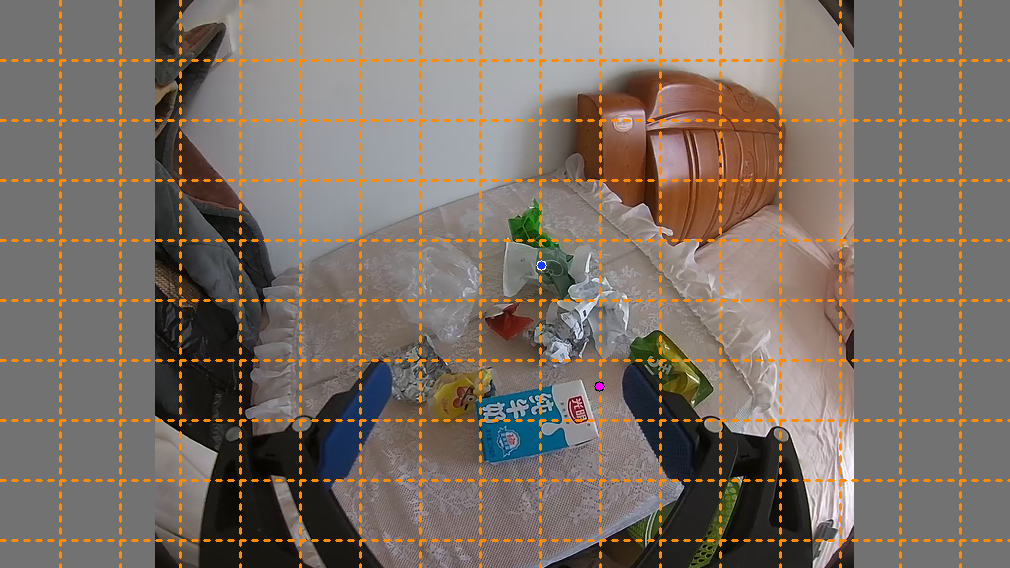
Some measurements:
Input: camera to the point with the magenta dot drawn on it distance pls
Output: It's roughly 29.1 centimeters from the lens.
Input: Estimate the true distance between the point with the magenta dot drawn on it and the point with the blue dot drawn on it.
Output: Just about 16.0 centimeters.
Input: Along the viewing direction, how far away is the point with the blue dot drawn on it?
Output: That's 34.4 centimeters.
